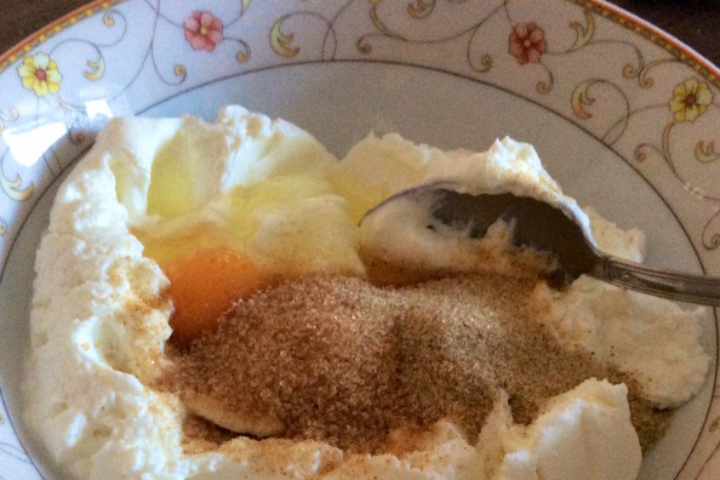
Prompt: distance camera the egg yolk at x=207, y=289
Give it in cm. Roughly is fine. Spell it out.
Response: twenty-seven centimetres

Prompt: For the log: distance between the egg yolk at x=207, y=289 and the surface at x=221, y=147 in cm? Roughly is fine. Spell it out.
Response: four centimetres

Prompt: For the log: distance between the surface at x=187, y=384 and the surface at x=647, y=281 in cm? Roughly is fine. Spell it out.
Response: eleven centimetres

Prompt: What's the distance from my viewpoint to the surface at x=221, y=147 in cm? Roughly is fine. Spell it out.
Response: twenty-eight centimetres

Prompt: So how far away from us is the surface at x=647, y=281 in this picture in cm? Roughly is fine. Spell it out.
Response: twenty-five centimetres

Prompt: the depth at the surface at x=187, y=384 in cm? Roughly is fine. Spell it out.
Response: twenty-five centimetres

